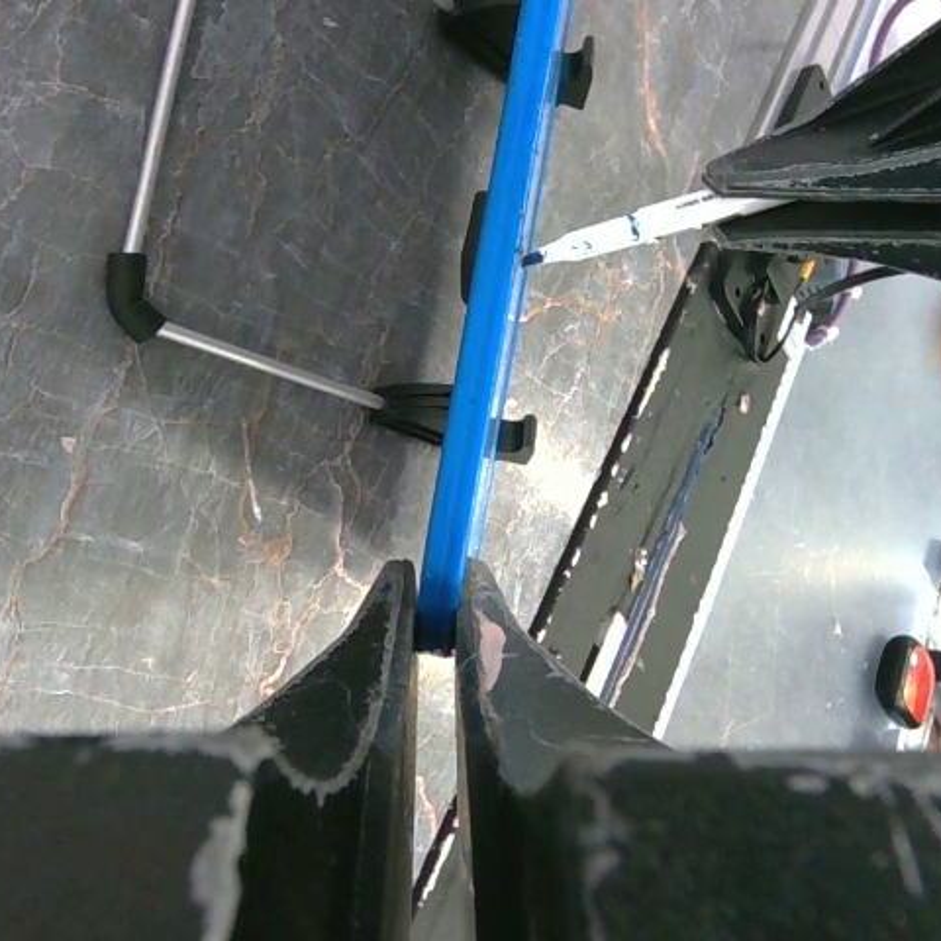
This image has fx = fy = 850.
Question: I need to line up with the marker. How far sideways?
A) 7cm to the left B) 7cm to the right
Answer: B

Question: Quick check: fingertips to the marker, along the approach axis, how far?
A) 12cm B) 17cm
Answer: A

